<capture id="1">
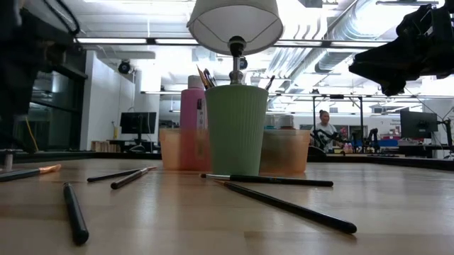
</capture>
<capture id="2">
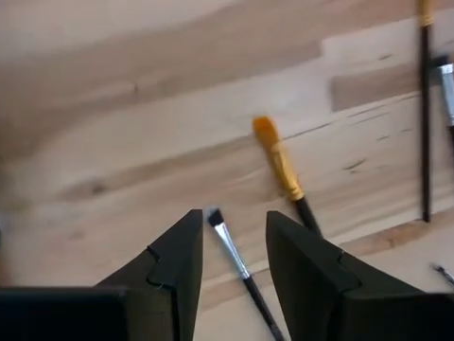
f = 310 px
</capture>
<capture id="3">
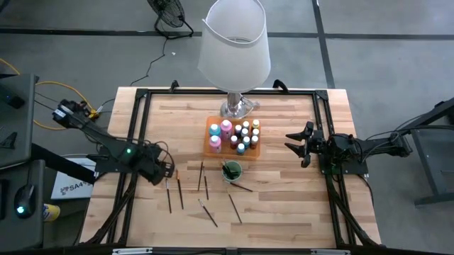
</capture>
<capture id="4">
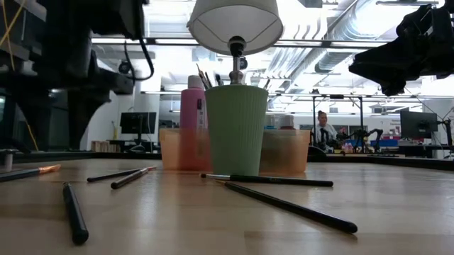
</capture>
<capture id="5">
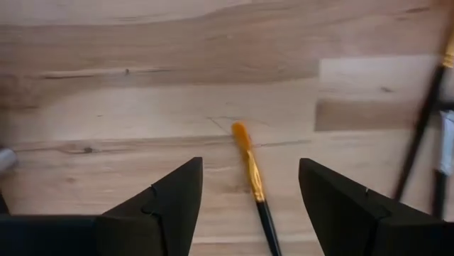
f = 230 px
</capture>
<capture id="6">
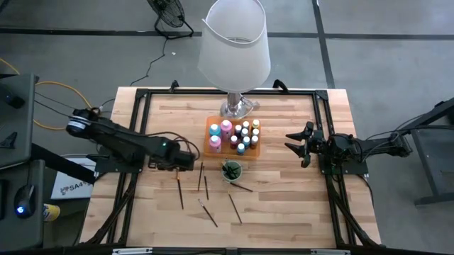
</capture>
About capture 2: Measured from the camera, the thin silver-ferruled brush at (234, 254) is 0.207 metres away.
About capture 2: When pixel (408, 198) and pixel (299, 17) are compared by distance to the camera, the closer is pixel (299, 17).
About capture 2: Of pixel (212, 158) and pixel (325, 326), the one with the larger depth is pixel (212, 158).
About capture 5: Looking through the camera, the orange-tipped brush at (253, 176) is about 0.157 metres away.
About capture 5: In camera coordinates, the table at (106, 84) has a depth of 0.140 metres.
